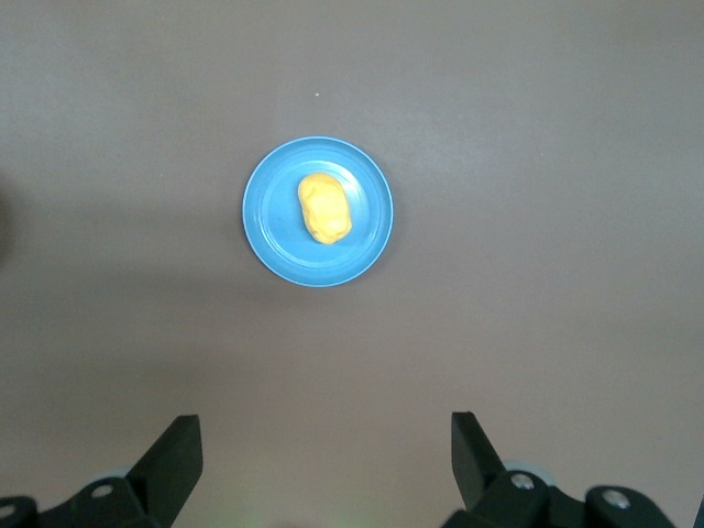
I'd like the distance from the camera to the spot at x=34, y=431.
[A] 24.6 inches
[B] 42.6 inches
A
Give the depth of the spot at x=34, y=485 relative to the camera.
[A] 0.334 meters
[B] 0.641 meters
B
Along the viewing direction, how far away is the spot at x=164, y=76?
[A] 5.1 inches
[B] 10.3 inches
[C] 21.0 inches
C
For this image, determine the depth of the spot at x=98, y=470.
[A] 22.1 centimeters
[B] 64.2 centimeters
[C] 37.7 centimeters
B
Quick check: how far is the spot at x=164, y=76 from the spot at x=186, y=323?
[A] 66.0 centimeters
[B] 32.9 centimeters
B
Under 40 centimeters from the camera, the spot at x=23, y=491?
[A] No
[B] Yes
A
